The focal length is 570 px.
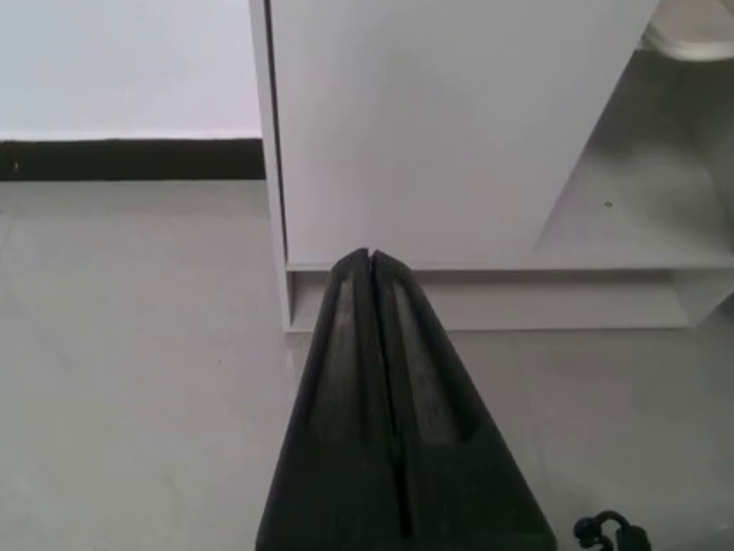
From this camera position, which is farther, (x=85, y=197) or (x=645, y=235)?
(x=85, y=197)

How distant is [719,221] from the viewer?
21.67 inches

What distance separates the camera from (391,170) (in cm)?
41.3

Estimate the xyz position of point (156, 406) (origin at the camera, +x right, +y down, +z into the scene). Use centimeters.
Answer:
(-21.0, 13.0, 53.4)

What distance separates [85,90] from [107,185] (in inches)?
4.96

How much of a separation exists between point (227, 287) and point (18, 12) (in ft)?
1.113

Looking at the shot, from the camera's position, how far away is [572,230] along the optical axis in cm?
53.8

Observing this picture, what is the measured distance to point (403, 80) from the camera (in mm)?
354

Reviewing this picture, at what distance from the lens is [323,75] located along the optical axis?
34.4cm

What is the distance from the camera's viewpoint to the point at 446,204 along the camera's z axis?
0.449m

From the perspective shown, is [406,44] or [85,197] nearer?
[406,44]

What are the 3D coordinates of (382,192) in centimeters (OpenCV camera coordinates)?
(1.0, -6.3, 43.2)

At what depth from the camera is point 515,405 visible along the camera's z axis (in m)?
0.578

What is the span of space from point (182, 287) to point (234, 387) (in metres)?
0.136

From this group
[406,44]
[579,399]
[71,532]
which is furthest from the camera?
[579,399]

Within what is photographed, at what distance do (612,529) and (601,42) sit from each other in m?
0.413

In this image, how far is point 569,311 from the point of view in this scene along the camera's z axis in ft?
2.095

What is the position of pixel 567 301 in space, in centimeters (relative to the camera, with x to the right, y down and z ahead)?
(22.0, 2.9, 64.2)

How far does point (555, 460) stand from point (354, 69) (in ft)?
1.350

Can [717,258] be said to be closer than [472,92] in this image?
No

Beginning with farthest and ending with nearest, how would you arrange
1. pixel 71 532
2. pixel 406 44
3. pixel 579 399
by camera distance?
pixel 579 399 → pixel 71 532 → pixel 406 44

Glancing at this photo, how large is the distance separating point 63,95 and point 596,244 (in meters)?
0.573

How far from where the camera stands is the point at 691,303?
63.7cm
